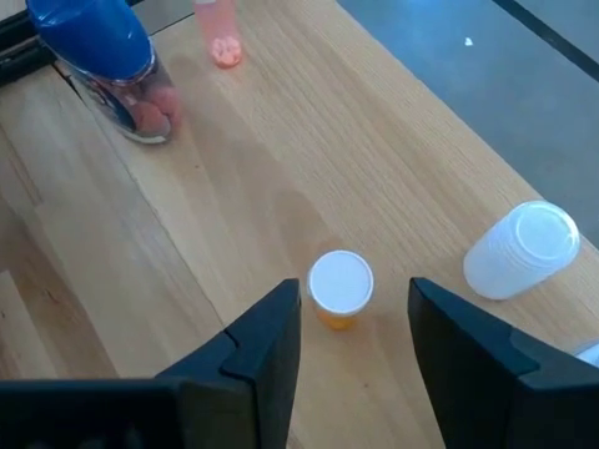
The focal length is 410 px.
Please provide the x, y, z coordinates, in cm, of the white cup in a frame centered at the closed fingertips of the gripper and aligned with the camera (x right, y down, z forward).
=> (7.5, -1.0, 6.2)
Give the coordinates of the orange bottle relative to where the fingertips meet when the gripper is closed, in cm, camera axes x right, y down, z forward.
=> (-0.3, 0.6, 5.4)
